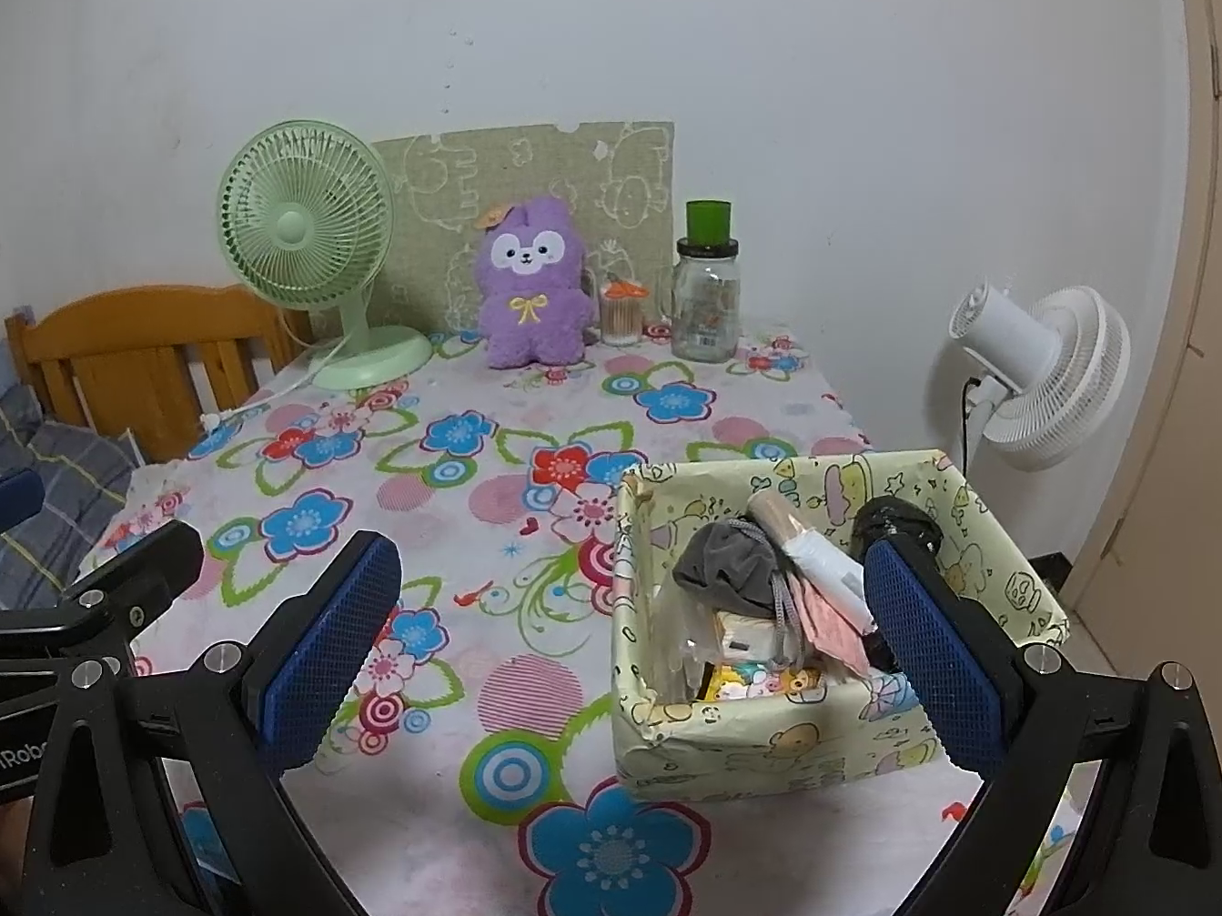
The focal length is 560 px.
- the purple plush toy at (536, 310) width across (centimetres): 12.5
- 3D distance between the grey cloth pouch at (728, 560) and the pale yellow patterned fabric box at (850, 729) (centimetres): 10.4
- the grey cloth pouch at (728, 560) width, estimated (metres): 0.047
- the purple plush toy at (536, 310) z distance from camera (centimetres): 65.0
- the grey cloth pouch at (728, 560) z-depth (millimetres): 255
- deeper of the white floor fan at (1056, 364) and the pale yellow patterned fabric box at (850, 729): white floor fan
